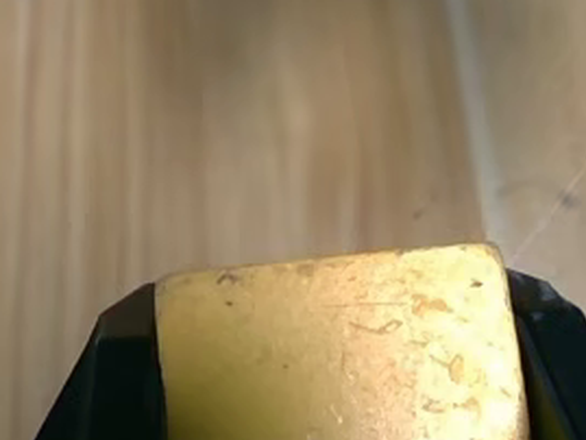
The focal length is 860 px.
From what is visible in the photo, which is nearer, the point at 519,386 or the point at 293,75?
the point at 519,386

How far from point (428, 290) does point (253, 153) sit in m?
0.166

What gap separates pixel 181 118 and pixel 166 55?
23mm

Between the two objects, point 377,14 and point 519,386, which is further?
point 377,14

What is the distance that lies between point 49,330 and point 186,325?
5.69 inches

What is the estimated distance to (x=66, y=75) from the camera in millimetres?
272

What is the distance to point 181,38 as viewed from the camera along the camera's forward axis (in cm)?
28.1

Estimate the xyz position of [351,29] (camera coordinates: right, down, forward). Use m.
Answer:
(0.018, -0.061, 0.285)

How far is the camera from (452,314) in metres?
0.106

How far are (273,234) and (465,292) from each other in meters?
0.153

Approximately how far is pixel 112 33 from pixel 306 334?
0.198 metres

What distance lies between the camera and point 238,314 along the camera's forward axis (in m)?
0.107

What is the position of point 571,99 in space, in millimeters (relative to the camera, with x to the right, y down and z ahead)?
(85, -37, 278)

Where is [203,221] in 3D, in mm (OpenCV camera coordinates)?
(-27, 0, 259)

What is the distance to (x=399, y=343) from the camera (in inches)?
4.10

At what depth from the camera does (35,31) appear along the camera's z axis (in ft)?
0.905

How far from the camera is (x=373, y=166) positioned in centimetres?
26.8

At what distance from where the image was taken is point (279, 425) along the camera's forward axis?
4.02 inches

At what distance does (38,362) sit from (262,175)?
0.088 meters

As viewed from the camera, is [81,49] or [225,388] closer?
[225,388]

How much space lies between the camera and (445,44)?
0.283 metres
